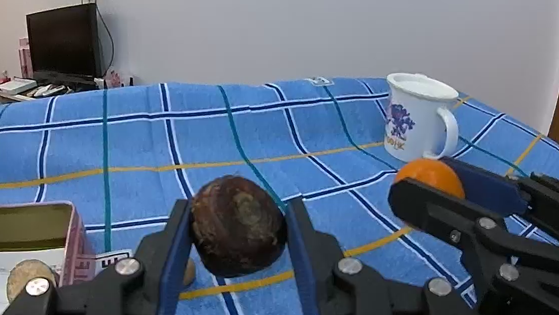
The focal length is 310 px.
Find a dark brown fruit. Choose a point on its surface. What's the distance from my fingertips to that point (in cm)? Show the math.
Where the fingertips would meet: at (238, 210), depth ≈ 13.1 cm
Dark brown fruit: at (238, 223), depth ≈ 10.4 cm
Forward = object depth - fingertip depth = 10.4 - 13.1 = -2.7 cm
Right of the fingertips ≈ 0.0 cm
Down from the fingertips ≈ -0.3 cm
Total distance = √(forward² + right² + down²) = √((-2.7)² + 0.0² + (-0.3)²) = 2.7 cm
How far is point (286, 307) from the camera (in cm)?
17.1
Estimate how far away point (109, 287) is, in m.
0.07
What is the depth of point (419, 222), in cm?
10.6
